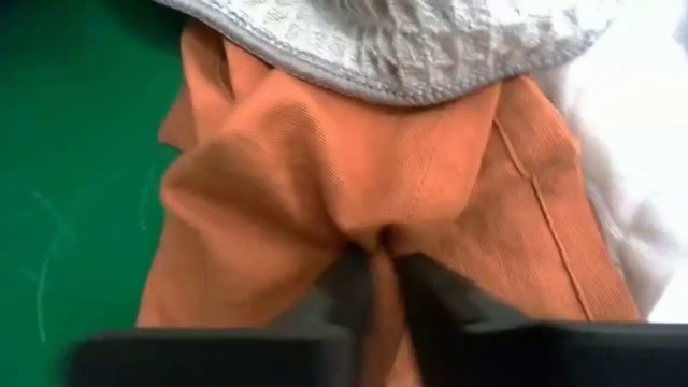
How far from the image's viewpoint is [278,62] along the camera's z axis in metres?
0.095

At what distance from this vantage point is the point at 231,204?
0.095 meters

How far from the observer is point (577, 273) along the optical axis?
0.094 meters

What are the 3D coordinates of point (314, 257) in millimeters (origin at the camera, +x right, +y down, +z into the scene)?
(-10, 17, 97)

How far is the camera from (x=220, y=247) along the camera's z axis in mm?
93

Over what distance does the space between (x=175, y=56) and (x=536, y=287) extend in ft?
0.441

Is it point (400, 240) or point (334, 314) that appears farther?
point (400, 240)

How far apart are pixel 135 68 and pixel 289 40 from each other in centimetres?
6.1

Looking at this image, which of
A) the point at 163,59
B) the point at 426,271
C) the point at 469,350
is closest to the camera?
the point at 469,350

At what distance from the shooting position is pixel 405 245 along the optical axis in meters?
0.095

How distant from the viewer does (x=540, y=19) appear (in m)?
0.088

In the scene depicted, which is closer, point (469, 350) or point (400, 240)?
point (469, 350)

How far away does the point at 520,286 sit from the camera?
9.6 cm

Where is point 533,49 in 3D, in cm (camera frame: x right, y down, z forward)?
(4.9, -3.9, 9.2)

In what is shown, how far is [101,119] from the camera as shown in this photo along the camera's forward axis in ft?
0.387

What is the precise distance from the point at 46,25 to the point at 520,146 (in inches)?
6.29

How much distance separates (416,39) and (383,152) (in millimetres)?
30
